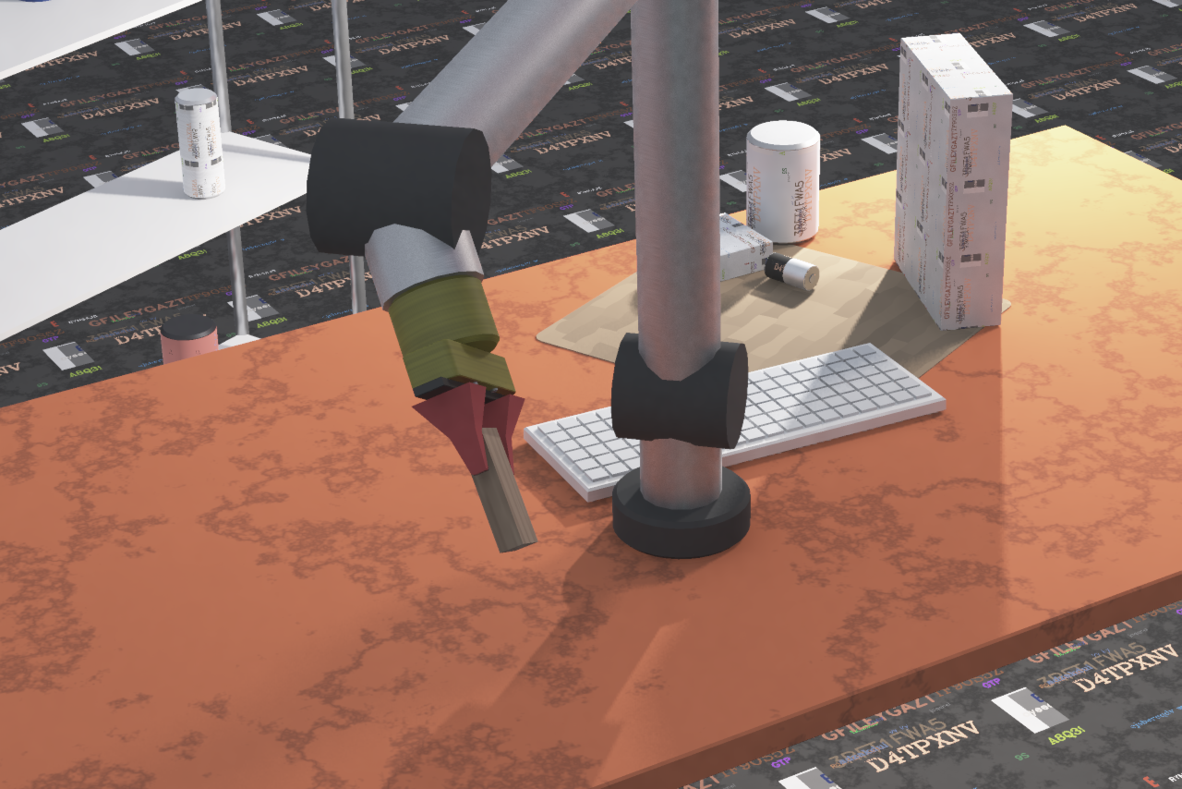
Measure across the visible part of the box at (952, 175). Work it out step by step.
Physical size ≈ 28.8 cm
Edge pixels: (948, 330), (957, 34)
Apparent size = √((957 − 948)² + (330 − 34)²) = 296 px
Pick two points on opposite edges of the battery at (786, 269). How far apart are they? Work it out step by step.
Physical size ≈ 5.5 cm
Edge pixels: (766, 263), (817, 280)
Apparent size = √((817 − 766)² + (280 − 263)²) = 54 px
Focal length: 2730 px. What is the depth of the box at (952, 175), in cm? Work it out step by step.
Depth = focal length × physical size / apparent size = 2730 × 28.8 / 296 = 265.6 cm
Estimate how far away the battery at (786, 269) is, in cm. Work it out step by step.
Depth = focal length × physical size / apparent size = 2730 × 5.5 / 54 = 278.1 cm
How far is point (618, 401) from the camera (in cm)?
219.3
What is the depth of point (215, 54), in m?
3.633
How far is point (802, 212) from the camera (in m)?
2.768
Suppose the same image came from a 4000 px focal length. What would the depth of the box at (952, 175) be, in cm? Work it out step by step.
Depth = focal length × physical size / apparent size = 4000 × 28.8 / 296 = 389.2 cm
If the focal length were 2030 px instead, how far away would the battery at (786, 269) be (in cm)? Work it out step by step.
Depth = focal length × physical size / apparent size = 2030 × 5.5 / 54 = 206.8 cm
